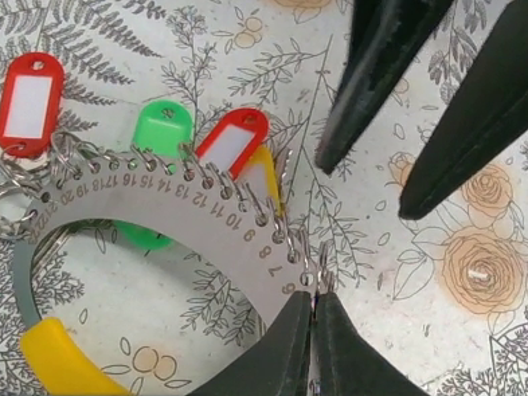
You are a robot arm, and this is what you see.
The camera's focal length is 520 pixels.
<question>With the yellow key at pixel <59, 363> as the goal, is the required motion of the green key at pixel <164, 126> to the left or to the right in the image?</question>
<answer>left</answer>
<question>In this photo, is the gripper on the left or the right side of the red tag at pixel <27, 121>?</question>
<answer>right</answer>
<question>In this photo, would you say the red tag is down or up from the yellow key at pixel <59, 363>?</question>
<answer>up</answer>
<question>To reach the yellow key at pixel <59, 363> in this image, which way should the green key at pixel <164, 126> go vertically?</question>
<answer>down</answer>
